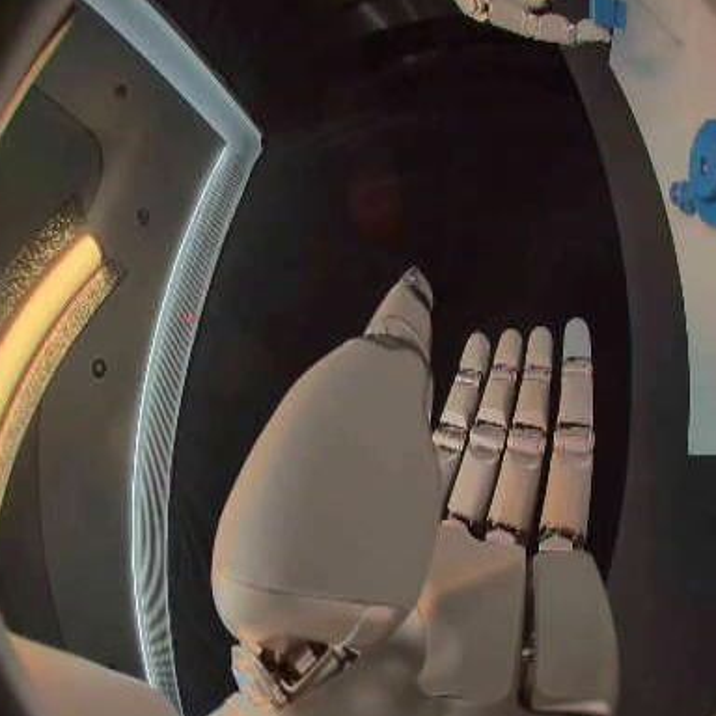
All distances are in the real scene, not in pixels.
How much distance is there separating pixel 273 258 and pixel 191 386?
734mm

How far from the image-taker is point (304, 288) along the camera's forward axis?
90.1 centimetres

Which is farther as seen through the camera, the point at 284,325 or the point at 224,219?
the point at 224,219

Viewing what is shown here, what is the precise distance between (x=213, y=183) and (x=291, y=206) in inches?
25.02

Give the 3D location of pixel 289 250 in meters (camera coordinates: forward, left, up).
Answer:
(0.998, 0.285, 0.352)

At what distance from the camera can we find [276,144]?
133.9cm

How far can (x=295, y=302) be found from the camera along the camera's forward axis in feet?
2.981

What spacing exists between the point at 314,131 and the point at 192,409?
1328 millimetres

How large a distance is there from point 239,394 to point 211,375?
271 mm

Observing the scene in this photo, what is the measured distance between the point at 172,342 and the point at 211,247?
0.479m

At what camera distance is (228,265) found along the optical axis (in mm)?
1250

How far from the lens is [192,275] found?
49.32 inches

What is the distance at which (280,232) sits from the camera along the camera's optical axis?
1.065 m

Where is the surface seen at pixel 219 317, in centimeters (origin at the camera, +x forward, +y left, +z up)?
(118.6, 70.7, 16.5)

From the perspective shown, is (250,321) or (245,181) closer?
(250,321)

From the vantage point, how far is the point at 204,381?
115.6 cm

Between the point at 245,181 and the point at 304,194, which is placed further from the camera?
the point at 245,181

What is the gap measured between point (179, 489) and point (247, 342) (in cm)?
83.0

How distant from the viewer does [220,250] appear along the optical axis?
134.3 centimetres

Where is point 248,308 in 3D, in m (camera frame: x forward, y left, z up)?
(1.061, 0.482, 0.175)

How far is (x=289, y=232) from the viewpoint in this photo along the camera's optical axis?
102.9cm
